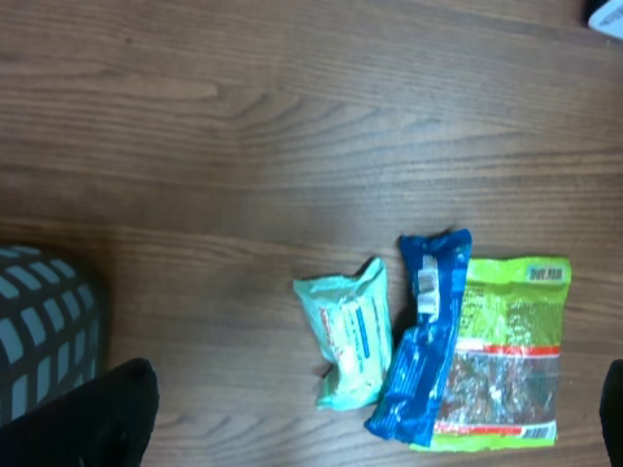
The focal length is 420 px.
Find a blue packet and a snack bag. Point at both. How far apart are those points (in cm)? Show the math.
Blue packet: pixel (436, 257), depth: about 34.9 cm
Snack bag: pixel (343, 300), depth: about 34.1 cm
Gap in the image plane: about 8.4 cm
Depth gap = 34.9 - 34.1 = 0.8 cm
Straight-line distance = sqrt(gap in the image plane^2 + depth gap^2) = sqrt(8.4^2 + 0.8^2) = 8.4 cm
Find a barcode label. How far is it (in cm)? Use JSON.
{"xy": [536, 432], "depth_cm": 38.8}
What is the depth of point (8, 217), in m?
0.329
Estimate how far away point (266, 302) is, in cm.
36.7
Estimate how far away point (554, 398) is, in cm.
38.8
